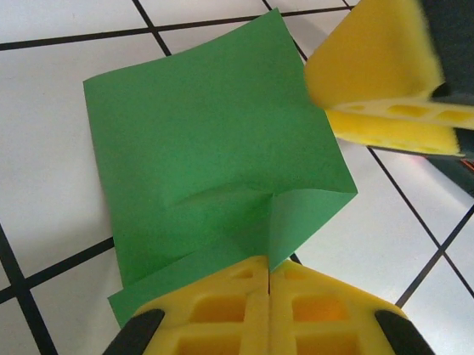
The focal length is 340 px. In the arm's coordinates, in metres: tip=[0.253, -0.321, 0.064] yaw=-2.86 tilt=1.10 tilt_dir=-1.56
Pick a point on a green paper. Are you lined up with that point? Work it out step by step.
Green paper: at (208, 130)
Spot straight below the gripper: (200, 303)
Gap right in the picture ~ -0.008 m, after correcting for the viewing angle (in raw pixels, the point is right of the landing spot)
Gap up in the picture ~ 0.075 m
Picture right, in the arm's axes = (cos(yaw), sin(yaw)) = (cos(-2.86), sin(-2.86)) = (-0.961, -0.278)
Picture up, in the arm's axes = (-sin(yaw), cos(yaw)) = (0.278, -0.961)
Move = gap right * picture right + gap up * picture up = -0.008 * (-0.961, -0.278) + 0.075 * (0.278, -0.961) = (0.029, -0.070) m
Goal = tip + move = (0.253, -0.321) + (0.029, -0.070) = (0.282, -0.391) m
Distance to move = sqrt(0.029**2 + (-0.070)**2) = 0.076 m
Lined up (within 0.02 m)? 0.076 >= 0.02, so no
